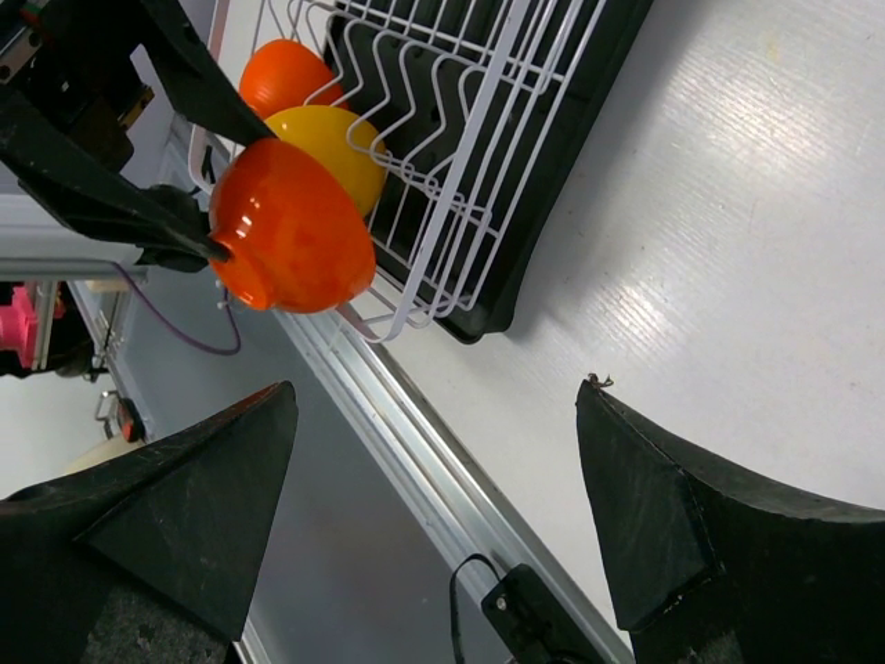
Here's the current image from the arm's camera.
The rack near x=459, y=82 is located 317 millimeters from the end effector's fingertips.
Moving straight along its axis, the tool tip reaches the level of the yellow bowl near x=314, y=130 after 277 millimeters.
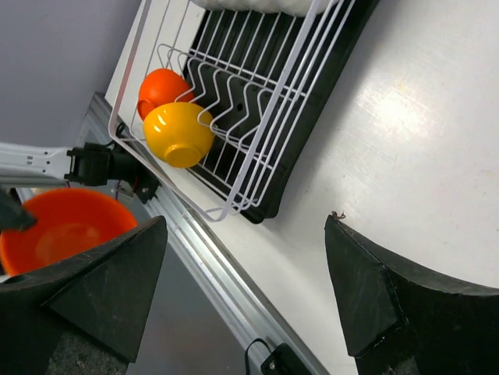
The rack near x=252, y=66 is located 376 millimeters from the end effector's fingertips.
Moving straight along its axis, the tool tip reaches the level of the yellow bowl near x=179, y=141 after 248 millimeters.
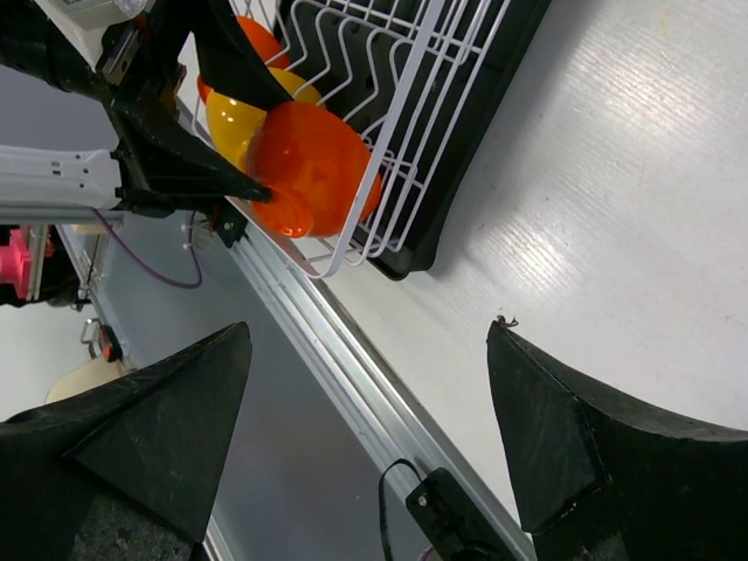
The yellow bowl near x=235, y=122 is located 309 millimeters from the end effector's fingertips.
